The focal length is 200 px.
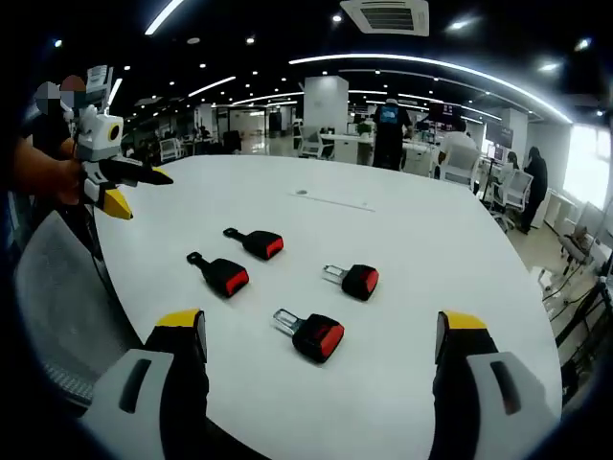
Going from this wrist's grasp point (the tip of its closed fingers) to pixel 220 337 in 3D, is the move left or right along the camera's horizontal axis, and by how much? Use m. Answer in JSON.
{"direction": "left", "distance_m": 0.129}

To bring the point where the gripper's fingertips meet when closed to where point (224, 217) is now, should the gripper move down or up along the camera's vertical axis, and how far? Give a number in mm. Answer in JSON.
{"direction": "up", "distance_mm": 86}

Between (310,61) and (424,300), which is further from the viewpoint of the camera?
(310,61)

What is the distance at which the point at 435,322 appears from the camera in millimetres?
248

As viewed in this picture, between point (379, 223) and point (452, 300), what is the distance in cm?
30.1

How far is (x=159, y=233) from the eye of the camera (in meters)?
0.46

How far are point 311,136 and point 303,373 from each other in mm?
3231

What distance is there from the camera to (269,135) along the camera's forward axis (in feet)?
17.47

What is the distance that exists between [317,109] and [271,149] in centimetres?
156.8

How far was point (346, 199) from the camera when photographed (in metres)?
0.70

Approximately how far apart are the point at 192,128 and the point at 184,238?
18.124 feet

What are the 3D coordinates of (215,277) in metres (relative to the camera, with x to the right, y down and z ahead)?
(-0.155, 0.083, 0.290)

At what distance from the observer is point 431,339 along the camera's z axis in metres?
0.22

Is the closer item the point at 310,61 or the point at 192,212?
the point at 192,212

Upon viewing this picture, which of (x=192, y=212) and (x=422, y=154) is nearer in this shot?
(x=192, y=212)

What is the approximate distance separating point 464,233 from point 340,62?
547.3 centimetres

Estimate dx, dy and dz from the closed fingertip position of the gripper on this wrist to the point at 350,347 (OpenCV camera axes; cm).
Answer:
(4.5, 9.7, 10.1)

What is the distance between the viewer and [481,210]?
703 mm

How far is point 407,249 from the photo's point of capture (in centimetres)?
43.1

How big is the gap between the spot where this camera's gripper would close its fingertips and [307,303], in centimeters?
18.0

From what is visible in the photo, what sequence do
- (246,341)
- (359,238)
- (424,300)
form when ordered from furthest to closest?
(359,238), (424,300), (246,341)

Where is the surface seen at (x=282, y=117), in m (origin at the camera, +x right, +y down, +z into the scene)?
(-0.902, -3.224, 5.410)

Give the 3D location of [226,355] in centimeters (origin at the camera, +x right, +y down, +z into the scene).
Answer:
(-11.0, 16.6, 20.3)

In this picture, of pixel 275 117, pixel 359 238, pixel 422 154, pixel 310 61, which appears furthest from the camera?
pixel 275 117

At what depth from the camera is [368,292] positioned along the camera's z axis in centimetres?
29.2

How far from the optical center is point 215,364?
18.7 centimetres

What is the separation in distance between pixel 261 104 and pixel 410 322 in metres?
6.96
